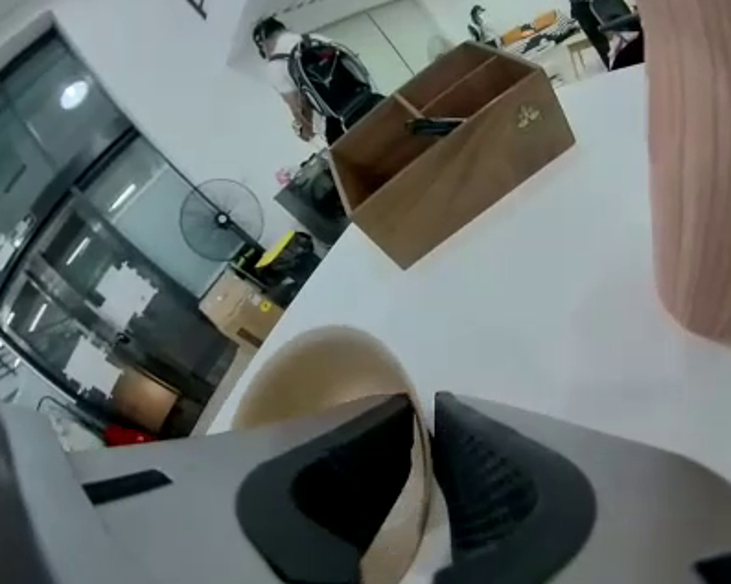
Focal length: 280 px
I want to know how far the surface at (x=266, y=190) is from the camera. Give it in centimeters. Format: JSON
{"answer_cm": 313.4}
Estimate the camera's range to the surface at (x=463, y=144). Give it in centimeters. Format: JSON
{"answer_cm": 17.9}
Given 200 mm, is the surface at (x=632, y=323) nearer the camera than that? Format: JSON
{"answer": true}
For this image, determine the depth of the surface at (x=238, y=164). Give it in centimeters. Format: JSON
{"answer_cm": 294.5}
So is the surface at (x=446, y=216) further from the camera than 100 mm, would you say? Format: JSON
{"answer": true}
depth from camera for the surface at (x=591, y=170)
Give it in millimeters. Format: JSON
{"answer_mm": 149}
